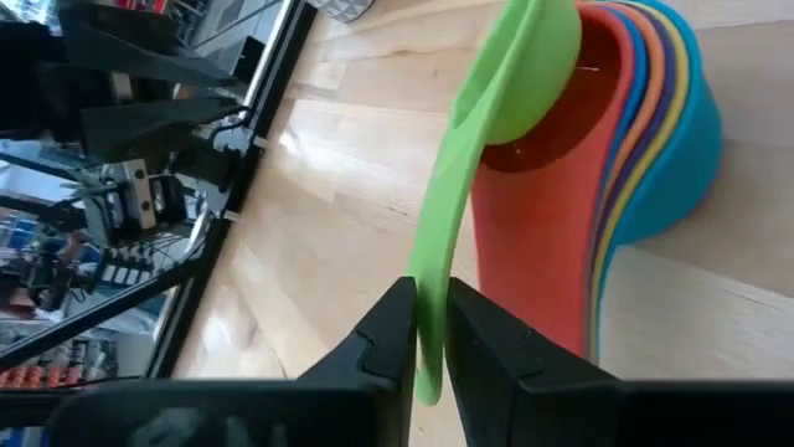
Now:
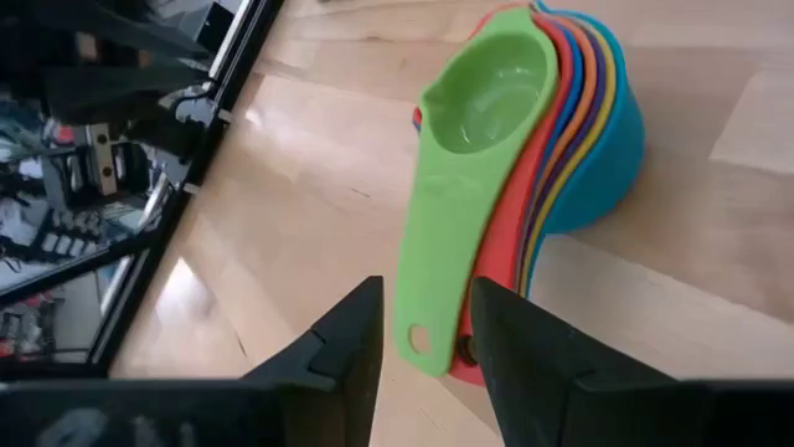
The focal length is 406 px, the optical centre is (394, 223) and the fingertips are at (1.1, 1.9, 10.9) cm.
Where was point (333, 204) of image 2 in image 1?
[370, 224]
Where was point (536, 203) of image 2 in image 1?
[604, 209]
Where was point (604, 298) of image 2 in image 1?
[685, 315]
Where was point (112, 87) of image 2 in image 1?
[146, 122]
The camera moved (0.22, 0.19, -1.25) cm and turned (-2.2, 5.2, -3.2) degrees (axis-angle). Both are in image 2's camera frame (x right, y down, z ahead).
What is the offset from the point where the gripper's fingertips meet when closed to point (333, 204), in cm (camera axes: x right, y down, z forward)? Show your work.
Match in image 1: (370, 224)
Lens distortion: small
Corrected for the turn = (370, 224) rotated by (2.2, -5.2, 3.2) degrees = (333, 206)
Shift in y = 206 - 204 = 2 px, too small to triangulate
Estimated depth ≈ 31.6 cm
Right of the camera = (x - centre x) * depth / focal length = (333 - 394) * 31.6 / 406 = -4.7 cm
Down from the camera = (y - centre y) * depth / focal length = (204 - 223) * 31.6 / 406 = -1.5 cm
From the fingertips = (right, down, depth) - fingertips = (-4.7, -1.5, 31.6) - (1.1, 1.9, 10.9) = (-5.8, -3.4, 20.7) cm
Between the fingers? no
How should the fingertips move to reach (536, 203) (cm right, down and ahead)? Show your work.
Match in image 1: (604, 209)
Lens distortion: small
Corrected for the turn = (604, 209) rotated by (2.2, -5.2, 3.2) degrees = (560, 205)
Shift in x = 560 - 536 = 24 px
Pixels from centre = 560 - 394 = 166 px
Depth = (focal length * move right - pixels from centre * move ahead) / shift = (406 * 0.22 - 166 * (-1.25)) / 24 = (89.32 - (-207.5)) / 24 = 296.82 / 24 = 12.4 cm
Right of the camera = (x - centre x) * depth / focal length = (536 - 394) * 12.4 / 406 = 4.3 cm
Down from the camera = (y - centre y) * depth / focal length = (203 - 223) * 12.4 / 406 = -0.6 cm
From the fingertips = (right, down, depth) - fingertips = (4.3, -0.6, 12.4) - (1.1, 1.9, 10.9) = (3.2, -2.5, 1.5) cm
Between the fingers? no
